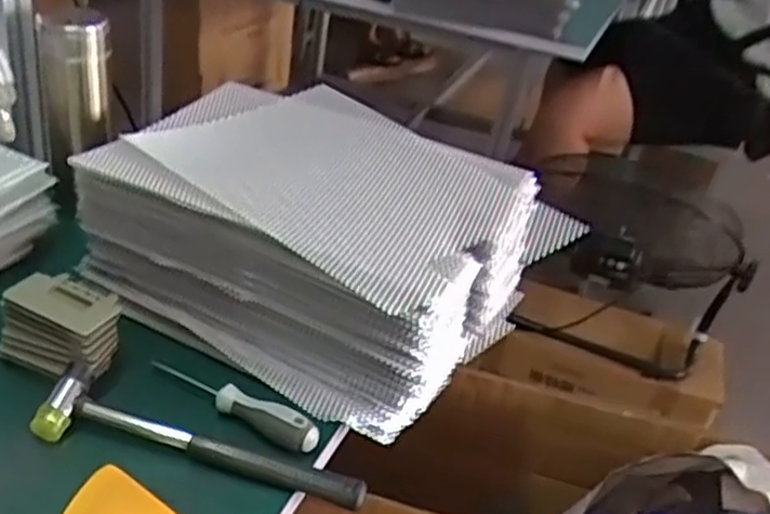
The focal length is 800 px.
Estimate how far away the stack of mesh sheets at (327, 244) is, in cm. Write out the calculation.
Edges: (74, 154), (466, 362)
True size ~ 40.0 cm
Size in pixels = sqrt((466 - 74)**2 + (362 - 154)**2) = 444 px
Depth = focal length * true size / size in pixels = 800 * 40.0 / 444 = 72.1 cm
